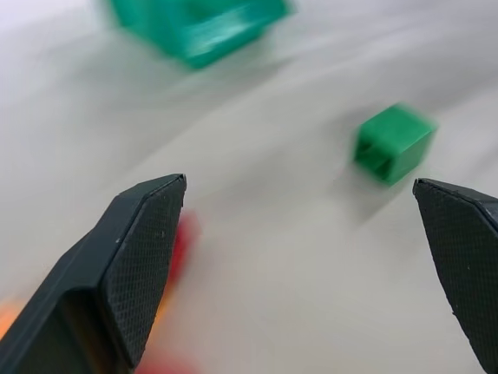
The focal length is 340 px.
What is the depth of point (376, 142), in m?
0.205
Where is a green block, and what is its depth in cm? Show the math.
Pixel: (394, 139)
Opposite edges: (372, 172), (412, 110)
Apparent size = sqrt((412 - 372)**2 + (172 - 110)**2) = 74 px
Physical size ~ 4.7 cm
Depth = focal length * physical size / apparent size = 340 * 4.7 / 74 = 21.6 cm
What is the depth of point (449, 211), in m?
0.085
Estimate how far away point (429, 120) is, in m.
0.246
